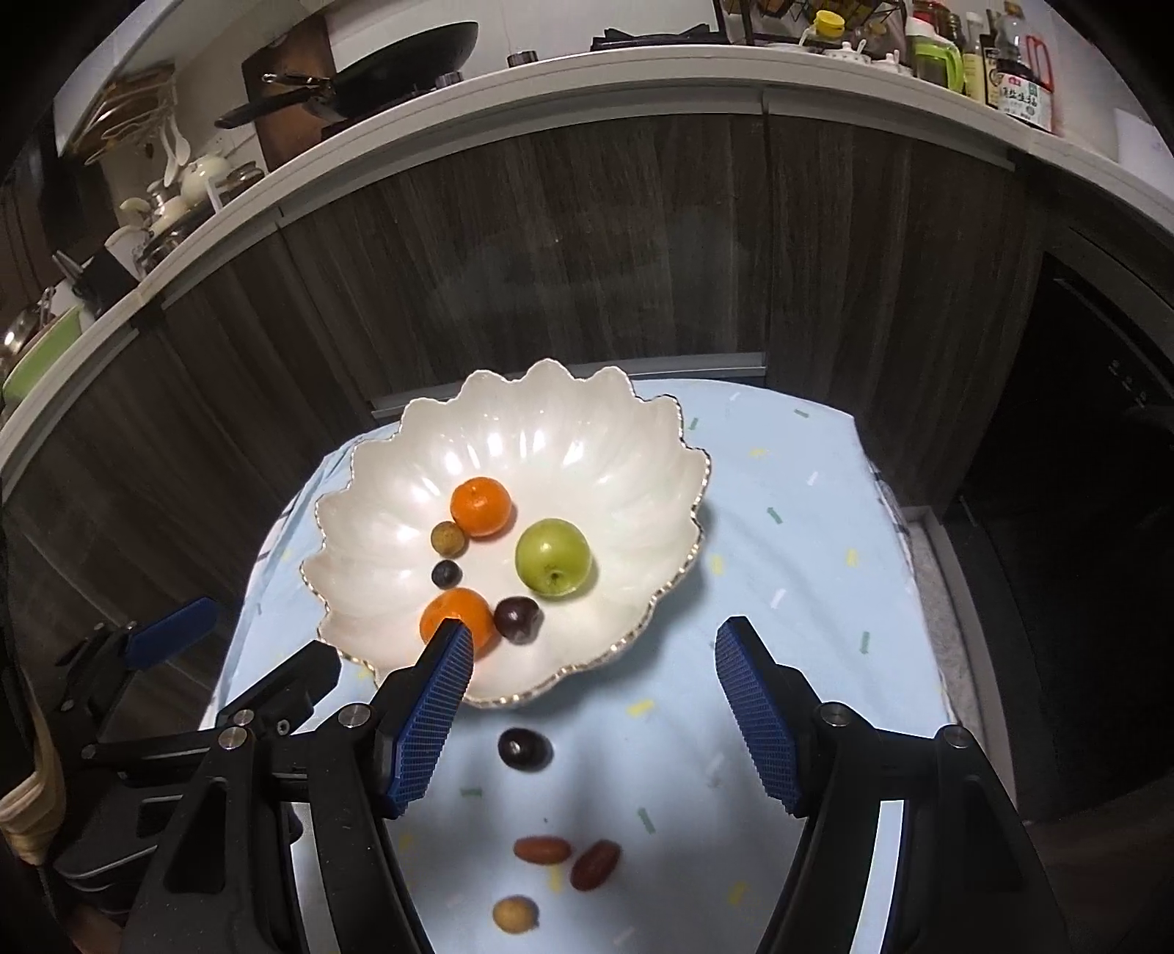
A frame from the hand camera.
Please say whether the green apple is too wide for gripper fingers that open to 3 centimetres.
Yes.
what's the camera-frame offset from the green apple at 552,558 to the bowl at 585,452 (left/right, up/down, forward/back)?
Right by 1.8 centimetres; up by 7.4 centimetres; forward by 9.3 centimetres.
